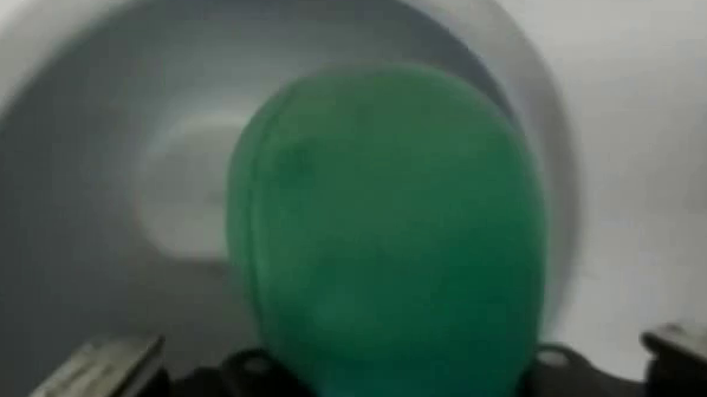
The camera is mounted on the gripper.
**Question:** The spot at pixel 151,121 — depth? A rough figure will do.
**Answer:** 22 cm

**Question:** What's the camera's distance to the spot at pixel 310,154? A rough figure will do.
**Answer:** 13 cm

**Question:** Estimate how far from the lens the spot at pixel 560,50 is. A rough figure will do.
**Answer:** 23 cm

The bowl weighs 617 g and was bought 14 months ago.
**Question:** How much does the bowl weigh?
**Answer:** The bowl weighs 617 g.

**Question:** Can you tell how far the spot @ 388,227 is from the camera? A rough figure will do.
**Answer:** 13 cm

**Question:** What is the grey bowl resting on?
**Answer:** The grey bowl is resting on a pale, whitish surface.

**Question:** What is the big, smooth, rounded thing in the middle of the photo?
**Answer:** It is a green object with a rounded top, too blurry to name for sure.

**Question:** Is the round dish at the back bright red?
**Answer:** No, it's grey.

